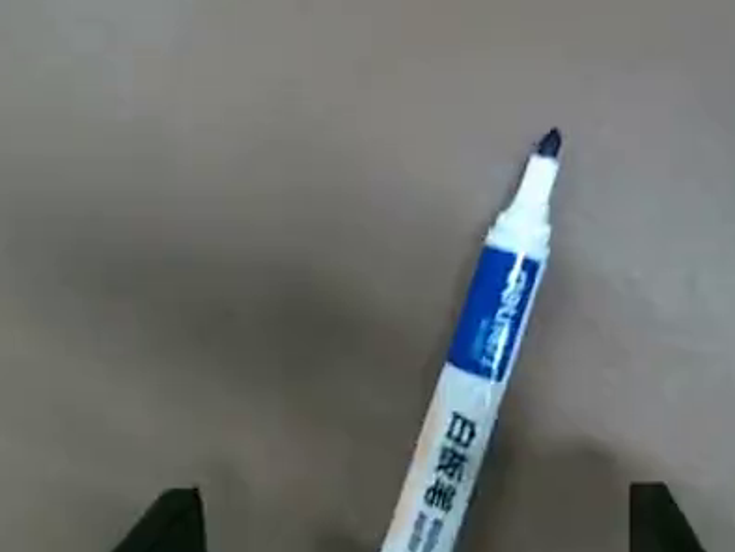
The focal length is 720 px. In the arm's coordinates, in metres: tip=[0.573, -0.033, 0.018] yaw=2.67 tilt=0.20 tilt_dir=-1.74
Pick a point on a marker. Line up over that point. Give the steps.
Marker: pixel (463, 413)
Going straight down, the gripper lands at: (424, 489)
Offset right in the image ≈ 0.009 m
Offset up in the image ≈ 0.017 m
Image right, in the arm's axes = (cos(yaw), sin(yaw)) = (cos(2.67), sin(2.67)) = (-0.891, 0.454)
Image up, in the arm's axes = (-sin(yaw), cos(yaw)) = (-0.454, -0.891)
Move = offset right × image right + offset up × image up = 0.009 × (-0.891, 0.454) + 0.017 × (-0.454, -0.891) = (-0.016, -0.011) m
Target = tip + move = (0.573, -0.033) + (-0.016, -0.011) = (0.557, -0.044) m
Distance to move = √((-0.016)² + (-0.011)²) = 0.019 m
Already lined up (within 0.02 m)? 0.019 < 0.02, so yes
